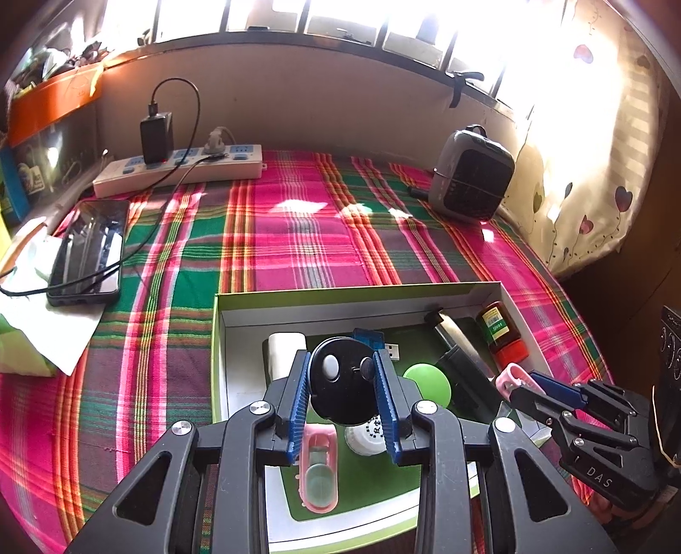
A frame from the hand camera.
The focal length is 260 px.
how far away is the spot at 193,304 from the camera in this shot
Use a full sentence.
The distance from the camera to the spot at 193,304 is 17.2 cm.
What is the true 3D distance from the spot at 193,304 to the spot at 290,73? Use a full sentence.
Measured in 3D, the distance from the spot at 193,304 to the spot at 290,73 is 40.9 cm.
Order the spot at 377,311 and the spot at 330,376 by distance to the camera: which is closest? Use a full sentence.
Comparing how far the spot at 377,311 and the spot at 330,376 are from the camera, the nearer is the spot at 330,376.
